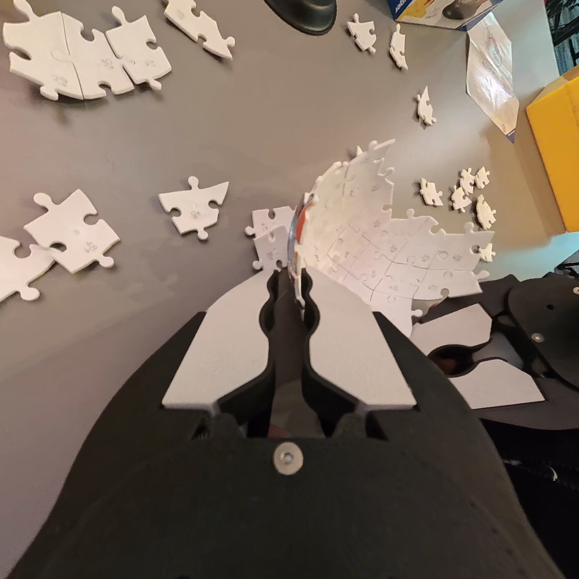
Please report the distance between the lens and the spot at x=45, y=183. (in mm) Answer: about 112 mm
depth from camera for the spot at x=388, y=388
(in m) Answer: about 0.066 m
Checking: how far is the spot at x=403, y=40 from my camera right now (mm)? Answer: about 261 mm
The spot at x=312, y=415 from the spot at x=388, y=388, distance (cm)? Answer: about 12.0 cm
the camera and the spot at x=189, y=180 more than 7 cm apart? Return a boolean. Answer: true
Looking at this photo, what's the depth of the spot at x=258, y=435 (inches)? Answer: about 5.9 in
